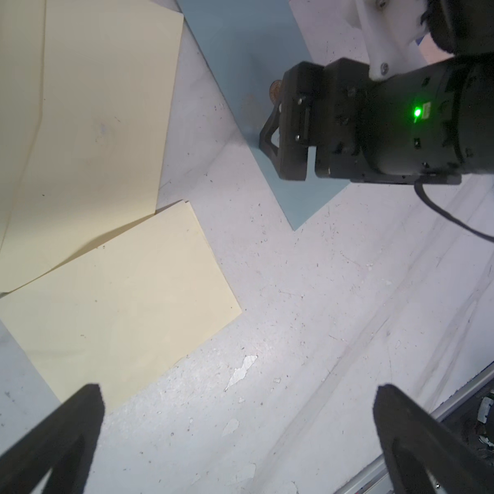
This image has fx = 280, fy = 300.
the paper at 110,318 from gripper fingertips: 6 in.
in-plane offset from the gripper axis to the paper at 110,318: Left 4 in; down 2 in.
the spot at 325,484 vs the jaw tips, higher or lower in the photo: Lower.
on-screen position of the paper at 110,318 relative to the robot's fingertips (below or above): Above.
